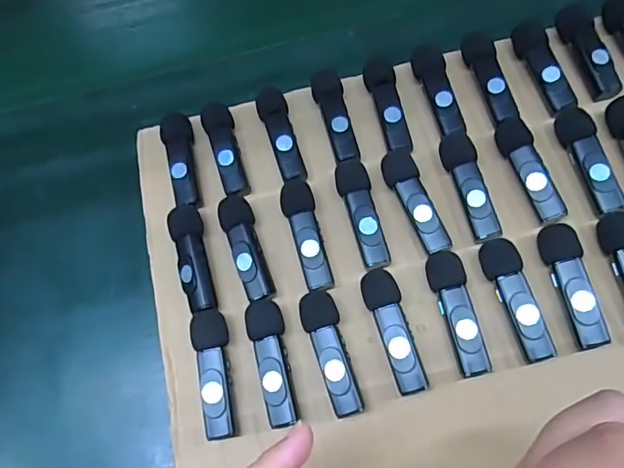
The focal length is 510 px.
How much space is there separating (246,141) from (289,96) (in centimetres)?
4.0

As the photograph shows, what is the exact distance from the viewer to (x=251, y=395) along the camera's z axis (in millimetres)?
276

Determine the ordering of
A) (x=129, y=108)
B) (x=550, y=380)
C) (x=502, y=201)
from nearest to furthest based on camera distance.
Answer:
(x=550, y=380)
(x=502, y=201)
(x=129, y=108)

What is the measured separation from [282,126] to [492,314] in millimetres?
163

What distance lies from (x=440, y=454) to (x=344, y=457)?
47 mm

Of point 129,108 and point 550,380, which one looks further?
point 129,108

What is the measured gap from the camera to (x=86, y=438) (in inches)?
12.40

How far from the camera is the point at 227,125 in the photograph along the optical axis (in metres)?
0.320

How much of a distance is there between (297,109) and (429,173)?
91mm

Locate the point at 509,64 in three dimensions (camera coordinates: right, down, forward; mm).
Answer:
(125, -107, 326)

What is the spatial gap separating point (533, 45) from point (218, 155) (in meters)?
0.205

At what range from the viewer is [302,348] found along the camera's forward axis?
0.281m

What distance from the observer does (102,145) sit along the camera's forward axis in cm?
36.1

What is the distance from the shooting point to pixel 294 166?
30.6 centimetres

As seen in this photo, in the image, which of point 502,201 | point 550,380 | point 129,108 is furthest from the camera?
point 129,108

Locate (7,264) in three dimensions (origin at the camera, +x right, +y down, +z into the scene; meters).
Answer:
(-0.200, 0.020, 0.333)

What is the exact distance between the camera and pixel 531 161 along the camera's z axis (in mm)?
287

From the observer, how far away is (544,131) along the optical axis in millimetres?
308

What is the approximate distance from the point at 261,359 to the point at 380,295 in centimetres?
7.1

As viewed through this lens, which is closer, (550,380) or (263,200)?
(550,380)

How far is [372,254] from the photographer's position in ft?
0.930

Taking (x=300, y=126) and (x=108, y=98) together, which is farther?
(x=108, y=98)

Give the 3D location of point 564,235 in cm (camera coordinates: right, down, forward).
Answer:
(13.5, 0.1, 27.5)
